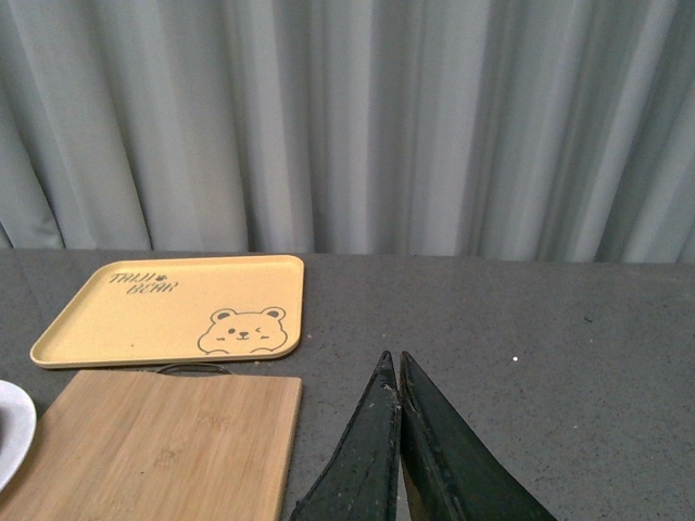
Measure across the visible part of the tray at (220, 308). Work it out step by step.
Real span ≈ 31.0 cm
Edges: (57, 315), (301, 306)
Span in the image = √((301 − 57)² + (315 − 306)²) = 244 px
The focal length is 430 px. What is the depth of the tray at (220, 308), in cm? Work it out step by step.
Distance from the camera = focal length × real span ÷ span in the image = 430 × 31.0 ÷ 244 = 54.6 cm
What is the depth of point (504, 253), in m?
0.706
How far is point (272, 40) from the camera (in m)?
0.548
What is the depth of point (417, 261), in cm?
68.6
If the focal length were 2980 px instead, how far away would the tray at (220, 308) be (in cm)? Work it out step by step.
Distance from the camera = focal length × real span ÷ span in the image = 2980 × 31.0 ÷ 244 = 378.6 cm
